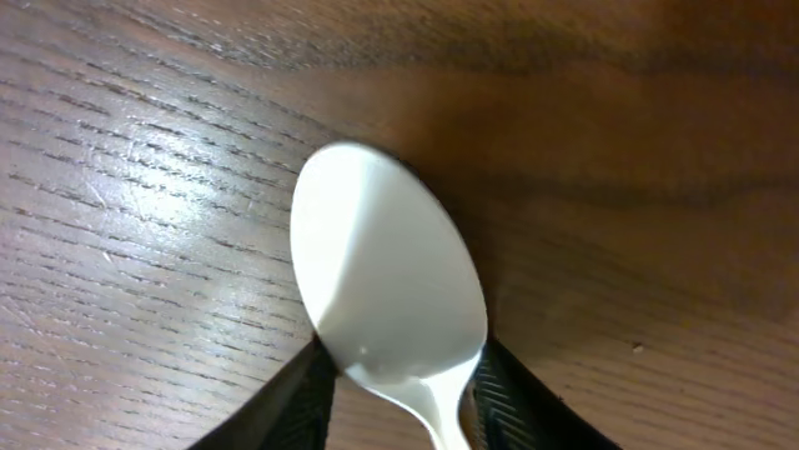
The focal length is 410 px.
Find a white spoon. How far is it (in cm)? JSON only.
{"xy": [383, 268], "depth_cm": 7.9}
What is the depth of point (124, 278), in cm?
8.7
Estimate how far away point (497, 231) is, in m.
0.08
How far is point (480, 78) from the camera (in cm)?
6.9
